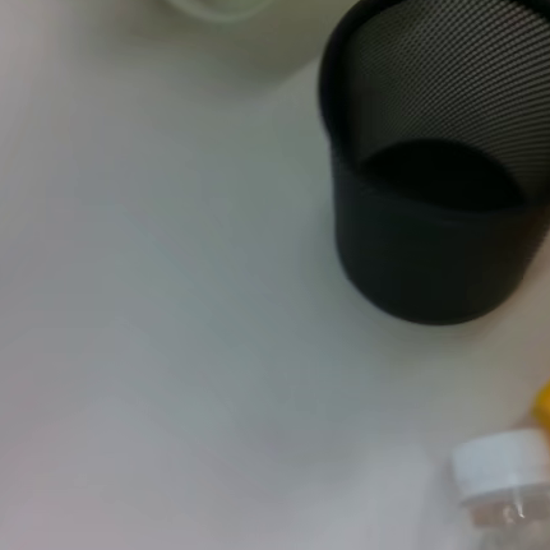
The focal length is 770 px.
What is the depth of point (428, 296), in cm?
26.9
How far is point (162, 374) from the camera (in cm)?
28.5
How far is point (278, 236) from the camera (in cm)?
30.8
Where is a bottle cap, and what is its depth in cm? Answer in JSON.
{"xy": [497, 463], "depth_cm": 23.6}
